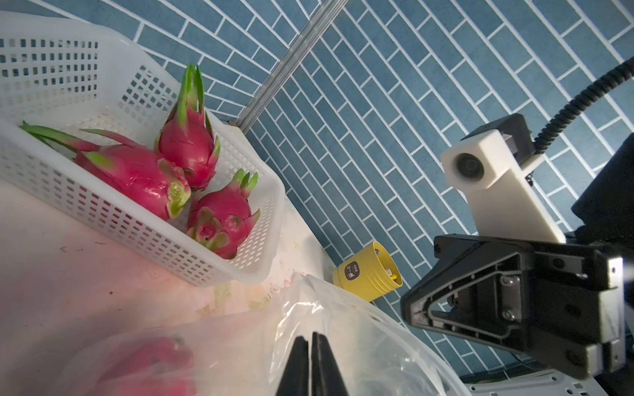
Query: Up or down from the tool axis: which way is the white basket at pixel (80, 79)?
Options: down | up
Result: up
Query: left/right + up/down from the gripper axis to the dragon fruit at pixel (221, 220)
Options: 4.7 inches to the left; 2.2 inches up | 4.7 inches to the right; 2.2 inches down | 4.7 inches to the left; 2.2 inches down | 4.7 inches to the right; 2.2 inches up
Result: 4.7 inches to the left; 2.2 inches down
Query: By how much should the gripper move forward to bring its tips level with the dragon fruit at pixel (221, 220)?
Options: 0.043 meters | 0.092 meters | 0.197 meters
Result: 0.197 meters
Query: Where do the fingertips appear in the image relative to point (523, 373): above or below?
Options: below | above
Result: above
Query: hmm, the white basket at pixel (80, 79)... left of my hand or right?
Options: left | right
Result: left
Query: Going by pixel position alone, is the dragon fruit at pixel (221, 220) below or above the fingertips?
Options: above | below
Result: above
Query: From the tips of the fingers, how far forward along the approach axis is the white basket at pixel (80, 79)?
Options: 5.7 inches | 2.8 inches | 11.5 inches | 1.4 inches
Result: 11.5 inches
